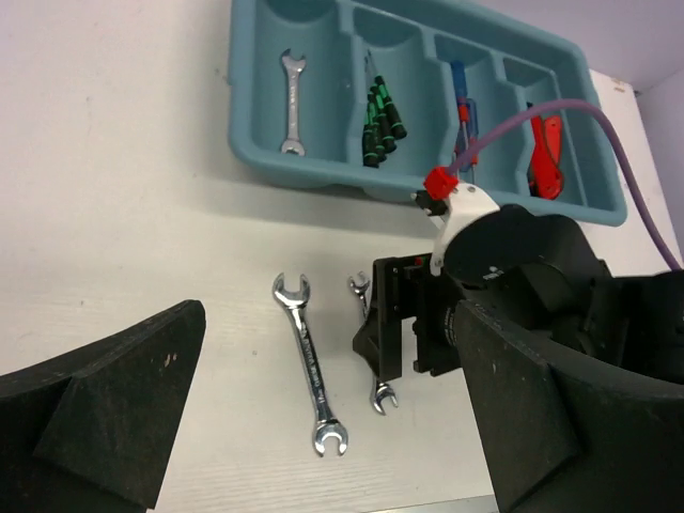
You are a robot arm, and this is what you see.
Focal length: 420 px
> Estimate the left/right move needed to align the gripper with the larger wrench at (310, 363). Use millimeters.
About 27mm left, I think.
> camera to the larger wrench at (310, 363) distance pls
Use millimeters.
Roughly 402mm from the viewpoint.
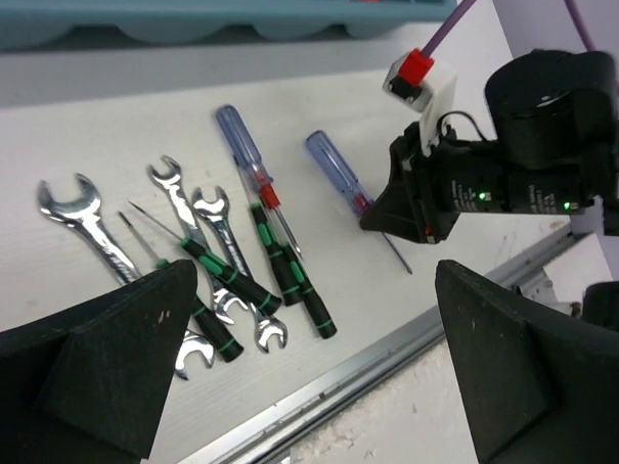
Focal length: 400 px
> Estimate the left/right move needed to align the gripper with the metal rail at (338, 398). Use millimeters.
About 13mm right, I think.
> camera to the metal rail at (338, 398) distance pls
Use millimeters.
Roughly 375mm from the viewpoint.
